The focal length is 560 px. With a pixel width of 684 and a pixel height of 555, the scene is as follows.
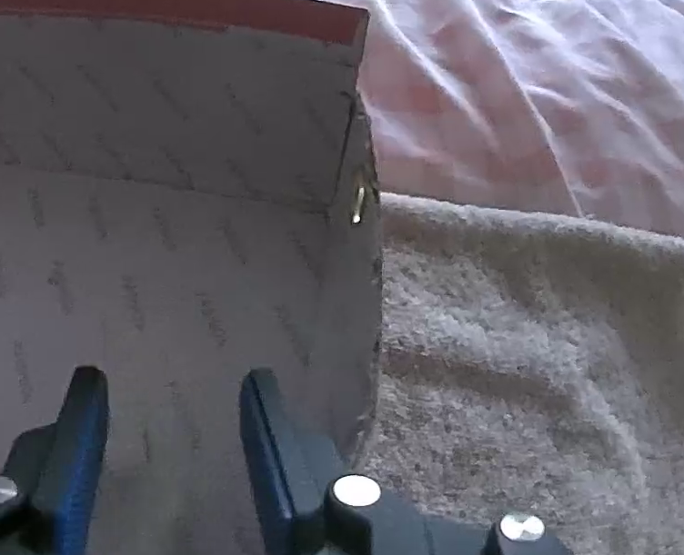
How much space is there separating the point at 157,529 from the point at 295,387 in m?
0.059

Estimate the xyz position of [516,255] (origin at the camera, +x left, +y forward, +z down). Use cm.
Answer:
(-7.1, 21.8, -0.8)

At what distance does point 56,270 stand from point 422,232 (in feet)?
0.453

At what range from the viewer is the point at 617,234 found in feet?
0.738

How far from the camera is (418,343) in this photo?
18.7 cm

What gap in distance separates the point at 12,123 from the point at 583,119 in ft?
0.922

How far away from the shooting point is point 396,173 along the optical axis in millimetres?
247

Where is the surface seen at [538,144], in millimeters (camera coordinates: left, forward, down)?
(-101, 262, -62)

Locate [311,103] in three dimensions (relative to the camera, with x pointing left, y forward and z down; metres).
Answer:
(0.008, 0.171, -0.055)

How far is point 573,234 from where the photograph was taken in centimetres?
22.3

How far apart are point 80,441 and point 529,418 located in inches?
5.67

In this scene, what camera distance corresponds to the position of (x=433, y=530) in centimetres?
8.1

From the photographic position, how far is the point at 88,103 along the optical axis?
0.177 m

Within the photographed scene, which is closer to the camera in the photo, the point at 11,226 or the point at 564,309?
the point at 11,226

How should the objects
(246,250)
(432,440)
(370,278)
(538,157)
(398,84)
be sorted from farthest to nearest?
(398,84) > (538,157) > (246,250) > (432,440) > (370,278)

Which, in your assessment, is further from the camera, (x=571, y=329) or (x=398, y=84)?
(x=398, y=84)

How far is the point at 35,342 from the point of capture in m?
0.157

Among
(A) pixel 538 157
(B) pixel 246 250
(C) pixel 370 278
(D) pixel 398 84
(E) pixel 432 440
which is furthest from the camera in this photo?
(D) pixel 398 84

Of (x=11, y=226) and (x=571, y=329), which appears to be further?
(x=571, y=329)

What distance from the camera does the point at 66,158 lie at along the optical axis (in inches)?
7.89

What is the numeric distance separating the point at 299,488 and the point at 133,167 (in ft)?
0.526

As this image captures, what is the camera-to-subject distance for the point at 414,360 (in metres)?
0.182
